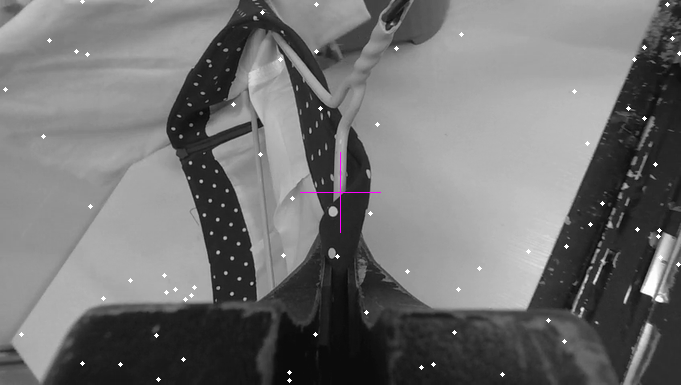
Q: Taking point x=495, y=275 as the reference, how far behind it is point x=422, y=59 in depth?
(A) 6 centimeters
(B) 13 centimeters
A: (B) 13 centimeters
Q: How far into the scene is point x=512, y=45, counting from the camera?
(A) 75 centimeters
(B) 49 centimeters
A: (B) 49 centimeters
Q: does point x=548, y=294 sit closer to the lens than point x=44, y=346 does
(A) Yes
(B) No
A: (A) Yes
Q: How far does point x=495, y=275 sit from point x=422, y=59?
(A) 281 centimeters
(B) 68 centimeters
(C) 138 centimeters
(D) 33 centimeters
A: (D) 33 centimeters
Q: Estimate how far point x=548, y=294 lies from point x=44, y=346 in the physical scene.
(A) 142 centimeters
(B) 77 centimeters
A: (B) 77 centimeters
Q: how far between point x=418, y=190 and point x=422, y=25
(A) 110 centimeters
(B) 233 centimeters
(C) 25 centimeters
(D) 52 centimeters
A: (C) 25 centimeters
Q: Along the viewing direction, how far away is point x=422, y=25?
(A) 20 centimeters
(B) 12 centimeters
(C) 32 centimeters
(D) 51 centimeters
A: (D) 51 centimeters
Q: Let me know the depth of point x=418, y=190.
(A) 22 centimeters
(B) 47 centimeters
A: (B) 47 centimeters
